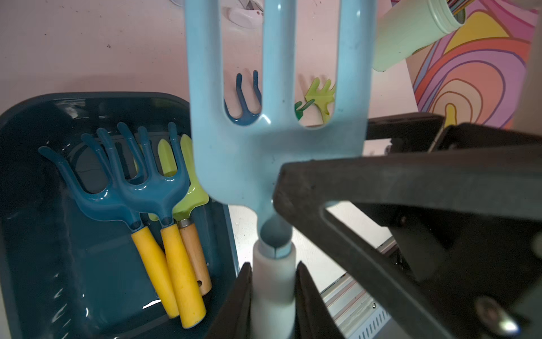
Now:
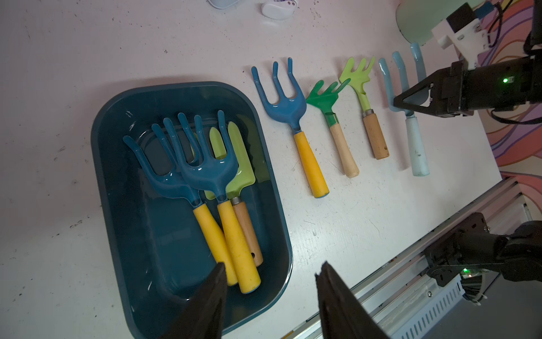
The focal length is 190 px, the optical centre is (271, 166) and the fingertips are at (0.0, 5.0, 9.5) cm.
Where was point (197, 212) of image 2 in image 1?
[136, 237]
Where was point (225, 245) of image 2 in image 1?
[168, 274]
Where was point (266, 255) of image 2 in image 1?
[216, 279]
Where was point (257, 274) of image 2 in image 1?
[203, 305]
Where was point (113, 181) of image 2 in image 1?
[21, 200]
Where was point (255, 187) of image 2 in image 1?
[208, 207]
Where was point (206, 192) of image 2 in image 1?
[148, 213]
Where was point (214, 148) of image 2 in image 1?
[162, 163]
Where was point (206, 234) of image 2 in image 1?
[145, 262]
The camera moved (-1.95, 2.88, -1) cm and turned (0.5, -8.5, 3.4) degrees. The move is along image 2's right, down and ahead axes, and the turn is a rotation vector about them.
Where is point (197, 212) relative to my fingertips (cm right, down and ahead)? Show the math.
Match in image 1: (136, 237)
Lens distortion: small
With the camera's turn undone = (136, 237) rotated by (-0.5, 8.5, -3.4) degrees = (178, 239)
Shift in y = 239 - 212 = 27 px
Pixels from centre = 239 - 166 = 73 px
Depth = (focal length * move down - pixels from centre * move ahead) / shift = (190 * 2.88 - 73 * (-1)) / 27 = (547.2 - (-73)) / 27 = 620.2 / 27 = 23.0 cm
Right of the camera: about -9.0 cm
Down from the camera: about 5.2 cm
Offset = (right, down, depth) - fingertips = (-9.0, 5.2, 23.0) - (0.0, 5.0, 9.5) = (-9.0, 0.2, 13.5) cm
Would closing now pinch that exact spot? no
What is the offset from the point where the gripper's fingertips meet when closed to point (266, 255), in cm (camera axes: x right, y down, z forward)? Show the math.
Match in image 1: (216, 279)
Lens distortion: small
With the camera's turn undone = (216, 279) rotated by (-0.5, 8.5, -3.4) degrees = (252, 280)
Shift in y = 280 - 255 = 25 px
Pixels from centre = 280 - 166 = 114 px
Depth = (focal length * move down - pixels from centre * move ahead) / shift = (190 * 2.88 - 114 * (-1)) / 25 = (547.2 - (-114)) / 25 = 661.2 / 25 = 26.4 cm
Right of the camera: about -0.7 cm
Down from the camera: about 11.6 cm
Offset = (right, down, depth) - fingertips = (-0.7, 11.6, 26.4) - (0.0, 5.0, 9.5) = (-0.7, 6.6, 16.9) cm
Would closing now pinch that exact spot? no
